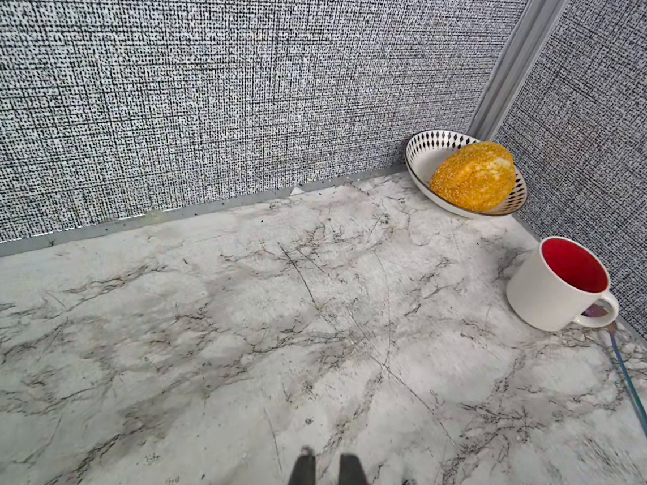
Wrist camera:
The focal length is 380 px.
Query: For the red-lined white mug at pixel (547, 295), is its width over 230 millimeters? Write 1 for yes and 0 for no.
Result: 0
